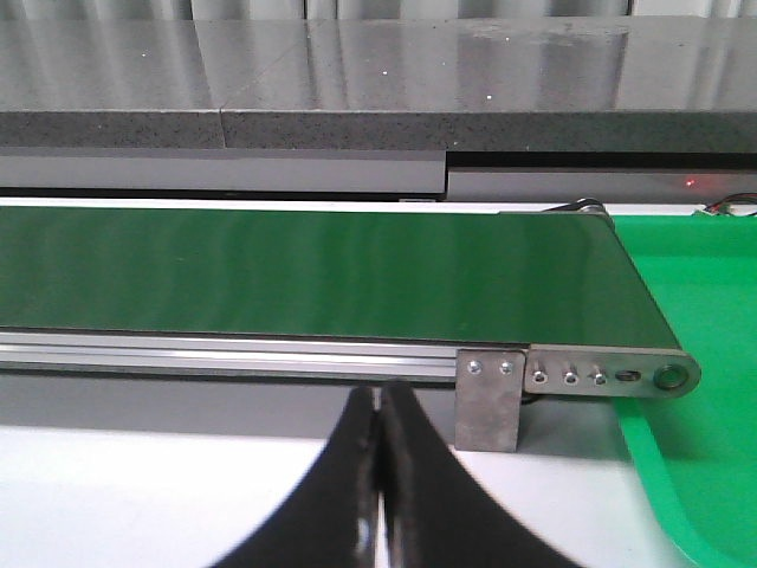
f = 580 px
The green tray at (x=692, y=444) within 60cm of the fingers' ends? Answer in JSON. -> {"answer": true}
